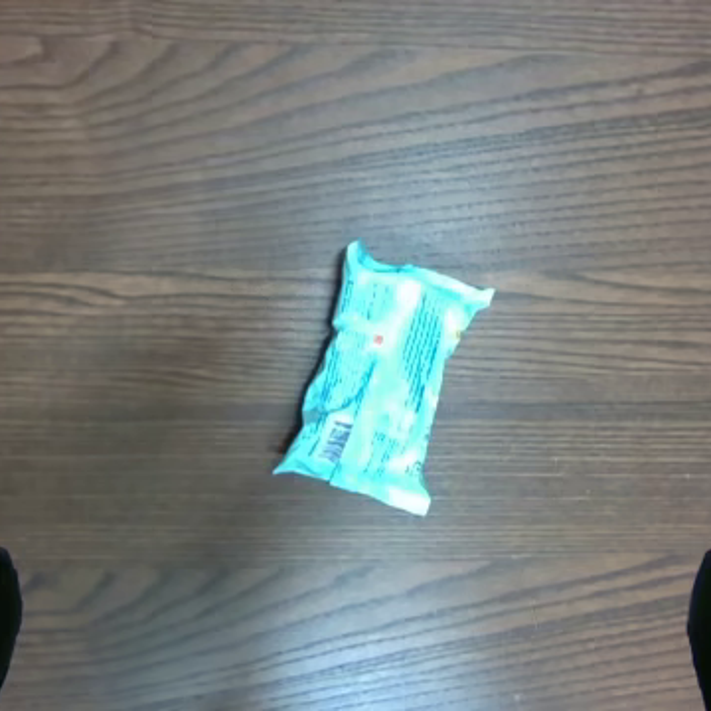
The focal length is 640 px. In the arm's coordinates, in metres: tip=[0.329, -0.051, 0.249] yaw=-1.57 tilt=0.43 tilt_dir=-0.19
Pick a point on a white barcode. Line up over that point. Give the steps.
White barcode: at (338, 433)
Going straight down, the gripper lands at: (300, 407)
Error right in the image: about 0.019 m
Error up in the image: about -0.013 m
Image right, in the arm's axes = (cos(yaw), sin(yaw)) = (cos(-1.57), sin(-1.57)) = (0.001, -1.000)
Image up, in the arm's axes = (-sin(yaw), cos(yaw)) = (1.000, 0.001)
Move = error right * image right + error up * image up = 0.019 * (0.001, -1.000) + (-0.013) * (1.000, 0.001) = (-0.013, -0.019) m
Target = tip + move = (0.329, -0.051) + (-0.013, -0.019) = (0.316, -0.070) m
Length of the move = sqrt((-0.013)^2 + (-0.019)^2) = 0.023 m
Lined up already (within 0.02 m)? 0.023 >= 0.02, so no
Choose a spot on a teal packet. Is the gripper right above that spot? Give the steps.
Teal packet: at (405, 313)
Going straight down, the gripper lands at: (300, 407)
Error right in the image: about 0.052 m
Error up in the image: about 0.049 m
Image right, in the arm's axes = (cos(yaw), sin(yaw)) = (cos(-1.57), sin(-1.57)) = (0.001, -1.000)
Image up, in the arm's axes = (-sin(yaw), cos(yaw)) = (1.000, 0.001)
Move = error right * image right + error up * image up = 0.052 * (0.001, -1.000) + 0.049 * (1.000, 0.001) = (0.049, -0.052) m
Target = tip + move = (0.329, -0.051) + (0.049, -0.052) = (0.378, -0.103) m
Length of the move = sqrt(0.049^2 + (-0.052)^2) = 0.071 m
Lined up (within 0.02 m)? 0.071 >= 0.02, so no
